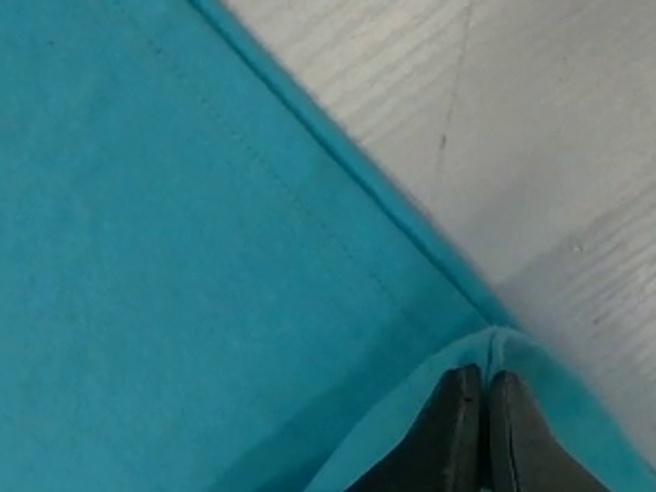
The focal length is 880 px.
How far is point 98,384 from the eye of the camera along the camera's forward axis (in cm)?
20.3

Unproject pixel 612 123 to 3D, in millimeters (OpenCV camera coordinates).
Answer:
(58, -25, 172)

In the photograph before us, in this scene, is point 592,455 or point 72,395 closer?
point 592,455

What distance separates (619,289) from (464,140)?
4.6 centimetres

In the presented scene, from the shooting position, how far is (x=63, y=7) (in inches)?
7.37

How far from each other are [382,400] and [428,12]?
0.270ft

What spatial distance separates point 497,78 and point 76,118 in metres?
0.09

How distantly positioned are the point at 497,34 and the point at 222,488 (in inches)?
4.60

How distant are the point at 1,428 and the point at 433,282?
103mm

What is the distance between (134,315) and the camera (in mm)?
198

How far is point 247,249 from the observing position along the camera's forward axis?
0.625ft

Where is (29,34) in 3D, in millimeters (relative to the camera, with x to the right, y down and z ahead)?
(-58, -42, 189)

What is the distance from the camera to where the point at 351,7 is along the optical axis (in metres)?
0.18

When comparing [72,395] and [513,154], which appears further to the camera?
[72,395]

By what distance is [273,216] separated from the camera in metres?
0.19

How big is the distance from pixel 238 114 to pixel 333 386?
0.06 m

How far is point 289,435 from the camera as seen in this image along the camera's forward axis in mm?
197

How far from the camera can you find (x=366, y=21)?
0.582 ft

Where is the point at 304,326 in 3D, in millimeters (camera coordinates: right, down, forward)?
(-4, 18, 192)

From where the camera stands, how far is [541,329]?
7.21 inches
